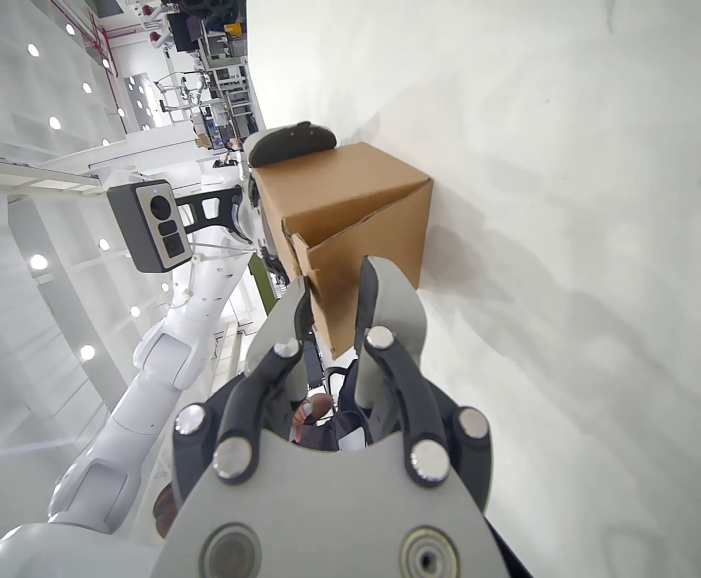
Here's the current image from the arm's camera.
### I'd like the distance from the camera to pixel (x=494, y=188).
About 3.6 inches.

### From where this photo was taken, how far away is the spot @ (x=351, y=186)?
Around 5.0 inches.

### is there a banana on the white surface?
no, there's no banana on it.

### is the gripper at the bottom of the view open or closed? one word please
open

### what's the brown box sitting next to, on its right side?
a plain white surface

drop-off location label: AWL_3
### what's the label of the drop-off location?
the drop-off location label is AWL_3.

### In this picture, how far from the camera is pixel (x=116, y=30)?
I'd estimate 187.4 inches.

